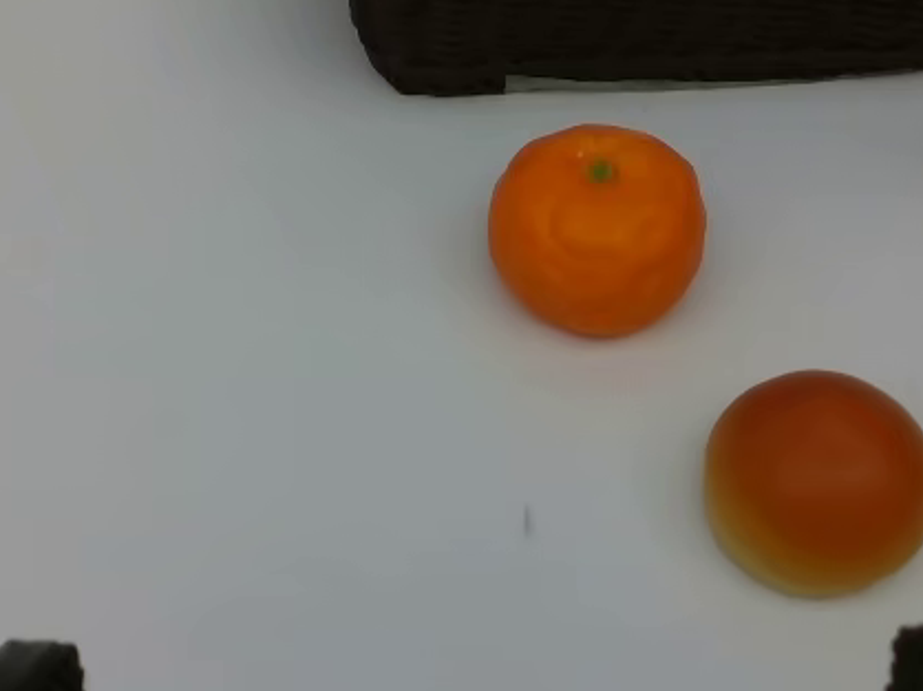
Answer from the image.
- If the red-orange fruit at [824, 482] is nudged a bit to the left in the camera view, does the horizontal gap between it and the tangerine at [599, 226] shrink? Return JSON.
- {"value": "yes"}
- Which side of the tangerine at [599, 226], left or right as the camera sees it, would you poke so that it slides closer to the red-orange fruit at [824, 482]? Return JSON.
- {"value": "left"}
